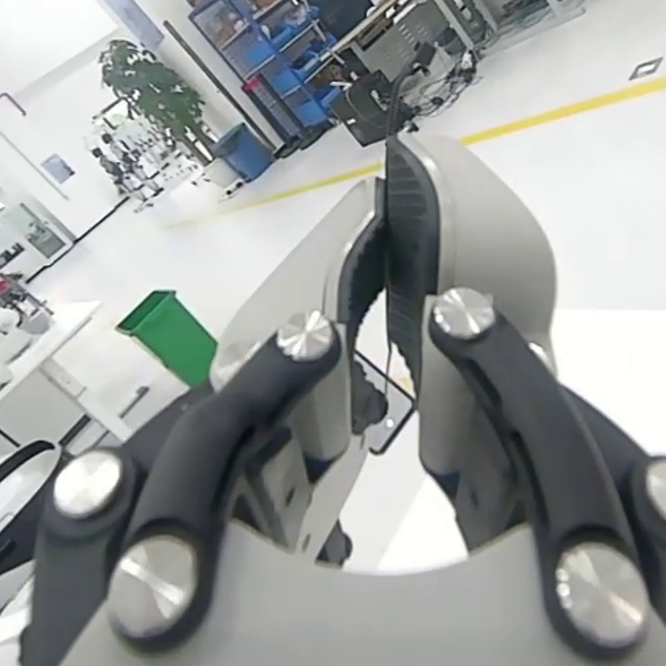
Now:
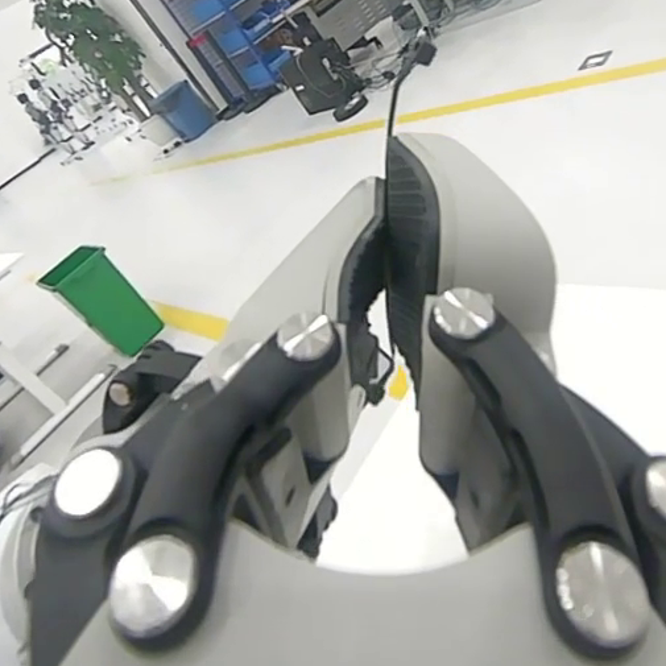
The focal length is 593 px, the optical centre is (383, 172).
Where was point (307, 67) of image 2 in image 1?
[357, 101]
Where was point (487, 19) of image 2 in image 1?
[531, 36]
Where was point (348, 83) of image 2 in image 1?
[398, 113]
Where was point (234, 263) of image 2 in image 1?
hidden
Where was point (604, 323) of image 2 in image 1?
[646, 353]
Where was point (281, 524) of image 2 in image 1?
on the gripper
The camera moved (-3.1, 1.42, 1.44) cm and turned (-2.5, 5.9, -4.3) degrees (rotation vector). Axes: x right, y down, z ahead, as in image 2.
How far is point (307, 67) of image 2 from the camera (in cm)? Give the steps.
Match in image 1: (357, 101)
Lens distortion: small
Corrected for the turn = (357, 101) rotated by (2.5, -5.9, 4.3) degrees = (302, 70)
Parallax in x = 302 - 307 = -5 px, too small to triangulate
Depth ≈ 393.5 cm
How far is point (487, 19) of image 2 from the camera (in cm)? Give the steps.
Match in image 1: (531, 36)
Lens distortion: small
Corrected for the turn = (531, 36) rotated by (2.5, -5.9, 4.3) degrees = (479, 21)
Parallax in x = 479 - 487 = -8 px, too small to triangulate
Depth ≈ 388.3 cm
